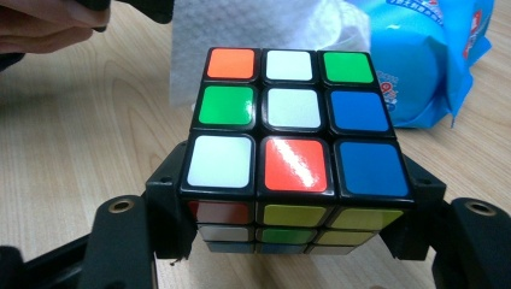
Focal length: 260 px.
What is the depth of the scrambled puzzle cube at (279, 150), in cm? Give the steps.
True size ~ 4.9 cm
Opposite edges: (188, 148), (401, 155)
Size in the image = sqrt((401 - 188)**2 + (155 - 148)**2) = 213 px
Distance = focal length * true size / size in the image = 260 * 4.9 / 213 = 6.0 cm
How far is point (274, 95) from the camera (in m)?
0.070
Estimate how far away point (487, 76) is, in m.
0.216
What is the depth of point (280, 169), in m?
0.057
